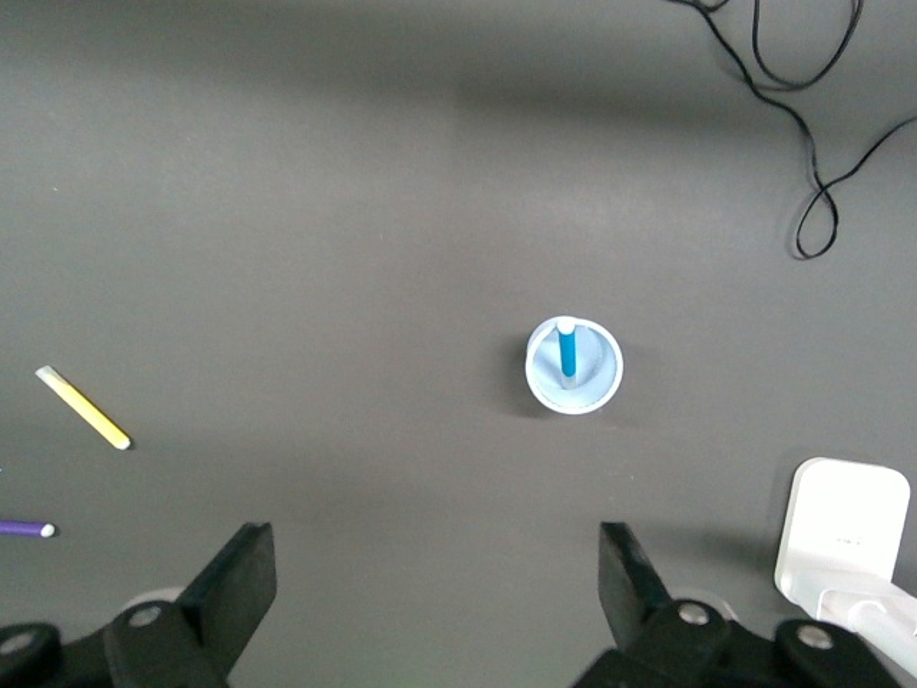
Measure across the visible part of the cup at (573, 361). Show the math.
Actual size ~ 9.6 cm
Endpoints: (573, 317), (573, 414)
Apparent size = 414 - 317 = 97 px
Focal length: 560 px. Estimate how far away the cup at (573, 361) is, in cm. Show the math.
Depth = focal length * actual size / apparent size = 560 * 9.6 / 97 = 55.4 cm
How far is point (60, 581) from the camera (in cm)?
67.1
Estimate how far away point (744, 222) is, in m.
0.589
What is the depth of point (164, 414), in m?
0.643
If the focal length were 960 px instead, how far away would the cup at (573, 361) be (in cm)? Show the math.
Depth = focal length * actual size / apparent size = 960 * 9.6 / 97 = 95.0 cm
